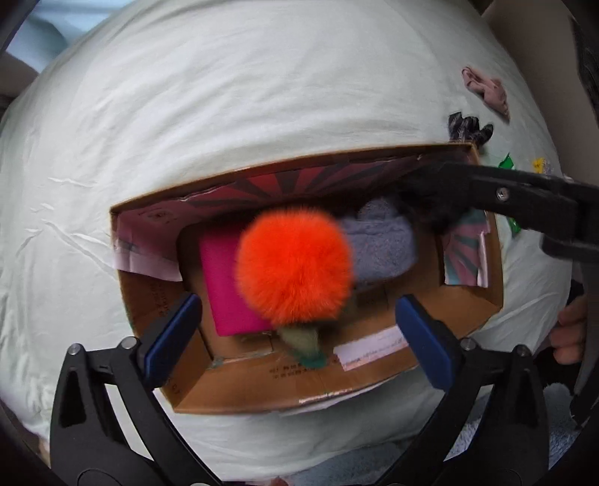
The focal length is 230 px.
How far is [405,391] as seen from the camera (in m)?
0.231

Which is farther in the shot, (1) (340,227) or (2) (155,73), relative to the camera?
(2) (155,73)

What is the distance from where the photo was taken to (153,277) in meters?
0.166

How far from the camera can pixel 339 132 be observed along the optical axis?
0.243m

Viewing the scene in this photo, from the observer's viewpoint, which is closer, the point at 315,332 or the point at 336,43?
the point at 315,332

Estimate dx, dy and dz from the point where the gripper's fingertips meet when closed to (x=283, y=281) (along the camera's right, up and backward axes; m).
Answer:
(-0.010, 0.000, -0.026)

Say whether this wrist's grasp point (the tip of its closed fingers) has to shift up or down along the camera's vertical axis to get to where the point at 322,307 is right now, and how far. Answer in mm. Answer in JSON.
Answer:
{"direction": "down", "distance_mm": 20}

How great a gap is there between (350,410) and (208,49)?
1.735 feet

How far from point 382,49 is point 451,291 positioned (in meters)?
0.349

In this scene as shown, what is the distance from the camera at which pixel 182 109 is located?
228 mm

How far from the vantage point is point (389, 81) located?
0.820ft

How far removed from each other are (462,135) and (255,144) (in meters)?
0.262

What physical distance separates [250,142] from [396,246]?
0.180 meters

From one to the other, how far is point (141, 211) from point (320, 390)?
0.630ft

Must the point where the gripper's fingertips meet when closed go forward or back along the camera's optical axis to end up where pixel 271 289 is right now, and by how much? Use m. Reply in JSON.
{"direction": "forward", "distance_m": 0.024}

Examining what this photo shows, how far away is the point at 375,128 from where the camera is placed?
0.807 feet

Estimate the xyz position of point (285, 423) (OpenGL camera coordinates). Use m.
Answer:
(-0.018, -0.248, -0.219)

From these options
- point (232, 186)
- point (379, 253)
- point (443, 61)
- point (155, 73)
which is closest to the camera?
point (232, 186)

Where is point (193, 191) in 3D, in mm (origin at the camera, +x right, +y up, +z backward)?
(-73, 28, -147)

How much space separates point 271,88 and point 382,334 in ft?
0.962

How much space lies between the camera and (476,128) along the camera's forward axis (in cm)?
22.4

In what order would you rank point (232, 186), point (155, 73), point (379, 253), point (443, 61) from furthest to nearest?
point (443, 61)
point (155, 73)
point (379, 253)
point (232, 186)

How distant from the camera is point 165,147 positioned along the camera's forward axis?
0.740 feet

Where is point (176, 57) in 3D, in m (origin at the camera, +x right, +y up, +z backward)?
(-0.179, 0.254, -0.229)

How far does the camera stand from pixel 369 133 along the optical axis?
24.5 centimetres

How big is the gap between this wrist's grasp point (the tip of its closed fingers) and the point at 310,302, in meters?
0.031

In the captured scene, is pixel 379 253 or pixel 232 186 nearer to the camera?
pixel 232 186
